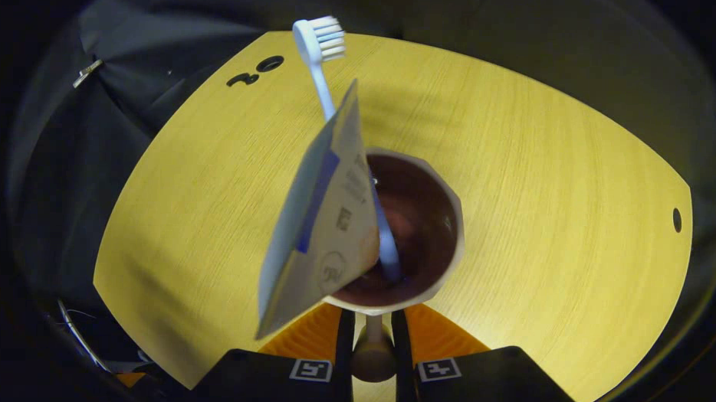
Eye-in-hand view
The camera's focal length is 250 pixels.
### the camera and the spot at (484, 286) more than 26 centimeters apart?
no

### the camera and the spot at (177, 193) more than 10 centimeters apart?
yes

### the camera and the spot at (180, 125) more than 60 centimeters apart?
no

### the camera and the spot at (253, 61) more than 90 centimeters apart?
no

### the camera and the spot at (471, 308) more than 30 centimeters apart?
no

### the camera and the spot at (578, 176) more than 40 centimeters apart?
no

